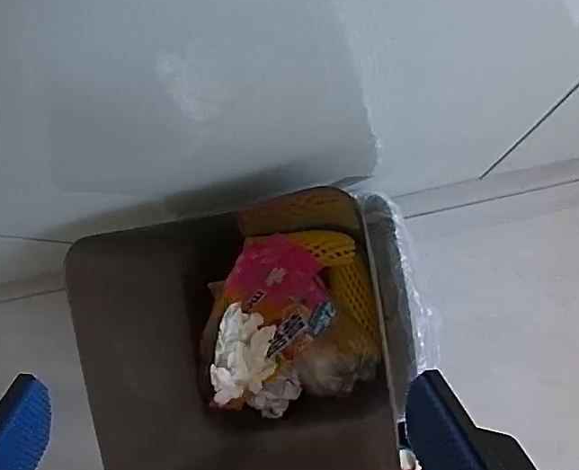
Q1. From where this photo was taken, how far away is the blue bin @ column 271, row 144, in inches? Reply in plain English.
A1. I can't answer that: there isn't a blue bin in the photo.

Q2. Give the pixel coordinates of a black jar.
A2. I don't see any black jar in this image.

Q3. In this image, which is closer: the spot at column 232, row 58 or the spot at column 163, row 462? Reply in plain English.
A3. Between the spot at column 232, row 58 and the spot at column 163, row 462, the one more in the foreground is the spot at column 232, row 58.

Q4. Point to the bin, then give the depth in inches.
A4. column 134, row 369, 15.6 in

